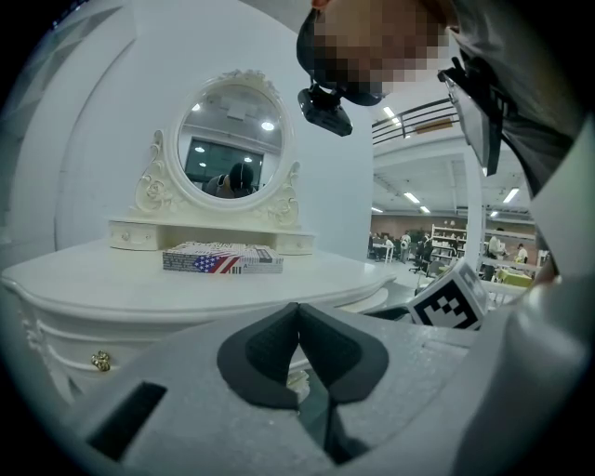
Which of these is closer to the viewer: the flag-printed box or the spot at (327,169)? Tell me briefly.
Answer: The flag-printed box, it seems.
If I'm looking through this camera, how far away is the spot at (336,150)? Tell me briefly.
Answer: Roughly 0.771 meters.
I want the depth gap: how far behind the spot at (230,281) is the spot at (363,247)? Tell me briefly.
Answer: It's 0.793 meters deeper.
